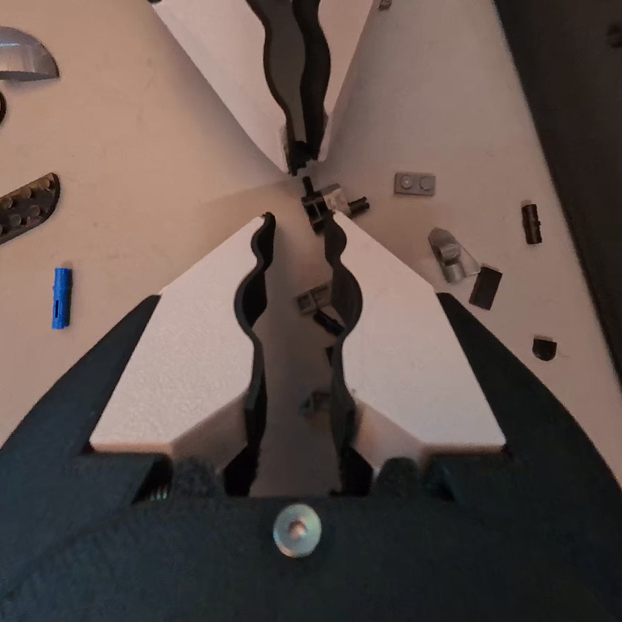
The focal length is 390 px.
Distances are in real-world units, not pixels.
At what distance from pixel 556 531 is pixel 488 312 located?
0.12 m

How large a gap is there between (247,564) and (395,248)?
0.425ft

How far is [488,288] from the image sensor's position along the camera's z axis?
159mm

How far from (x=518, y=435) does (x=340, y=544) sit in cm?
3.5

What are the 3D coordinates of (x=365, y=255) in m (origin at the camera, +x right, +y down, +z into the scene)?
(0.015, -0.016, 0.107)

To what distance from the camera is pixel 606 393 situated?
16.7cm

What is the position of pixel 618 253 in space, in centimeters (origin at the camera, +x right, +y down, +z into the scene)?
(11.6, -2.3, 14.9)

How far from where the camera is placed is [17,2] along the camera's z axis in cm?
14.4

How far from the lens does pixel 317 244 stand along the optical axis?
158mm

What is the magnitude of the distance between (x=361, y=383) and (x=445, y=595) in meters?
0.03

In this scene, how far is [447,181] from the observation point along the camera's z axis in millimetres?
158

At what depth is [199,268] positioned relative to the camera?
10.2 centimetres

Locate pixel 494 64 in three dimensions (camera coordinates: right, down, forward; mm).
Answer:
(78, -106, 155)

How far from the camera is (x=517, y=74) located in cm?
15.6

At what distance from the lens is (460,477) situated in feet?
0.21

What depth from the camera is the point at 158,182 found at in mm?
153
